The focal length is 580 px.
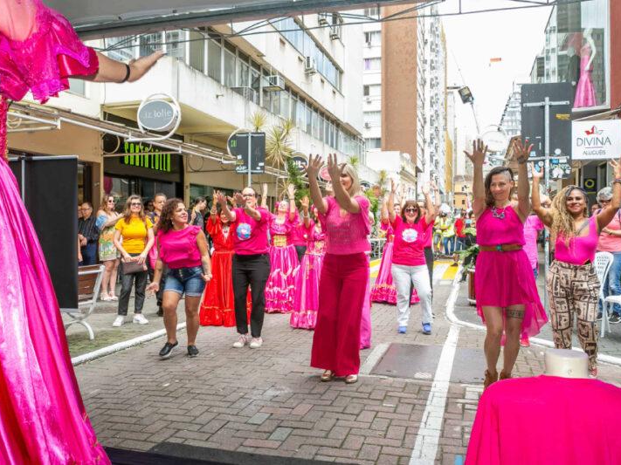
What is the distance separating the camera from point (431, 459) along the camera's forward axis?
3.75m

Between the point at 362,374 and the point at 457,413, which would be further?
the point at 362,374

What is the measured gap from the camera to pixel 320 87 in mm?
31714

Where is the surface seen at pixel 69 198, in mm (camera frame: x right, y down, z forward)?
(-2118, -300, 5181)

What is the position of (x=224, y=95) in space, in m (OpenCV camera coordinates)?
(-2.81, -4.51, 19.30)

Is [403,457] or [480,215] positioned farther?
[480,215]

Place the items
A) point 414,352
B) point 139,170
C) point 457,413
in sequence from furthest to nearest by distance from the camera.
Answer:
point 139,170 → point 414,352 → point 457,413

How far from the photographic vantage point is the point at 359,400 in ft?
16.6

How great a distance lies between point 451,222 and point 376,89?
44.7m

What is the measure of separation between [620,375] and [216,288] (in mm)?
5679

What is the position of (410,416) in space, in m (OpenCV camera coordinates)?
(0.79, 1.45, 4.59)

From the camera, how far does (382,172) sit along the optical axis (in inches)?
1722

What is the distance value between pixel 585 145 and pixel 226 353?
37.6 feet

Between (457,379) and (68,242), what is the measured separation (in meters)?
3.94

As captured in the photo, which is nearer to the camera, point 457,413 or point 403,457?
point 403,457

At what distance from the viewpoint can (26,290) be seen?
7.80ft

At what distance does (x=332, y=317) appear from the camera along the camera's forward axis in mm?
5669

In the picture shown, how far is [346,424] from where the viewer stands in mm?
4425

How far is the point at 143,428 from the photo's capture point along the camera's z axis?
4315 millimetres

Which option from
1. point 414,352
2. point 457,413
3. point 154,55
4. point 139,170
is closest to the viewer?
point 154,55

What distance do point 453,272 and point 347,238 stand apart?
1441cm

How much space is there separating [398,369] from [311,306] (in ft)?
9.34

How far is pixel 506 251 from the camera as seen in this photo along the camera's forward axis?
5.04 metres
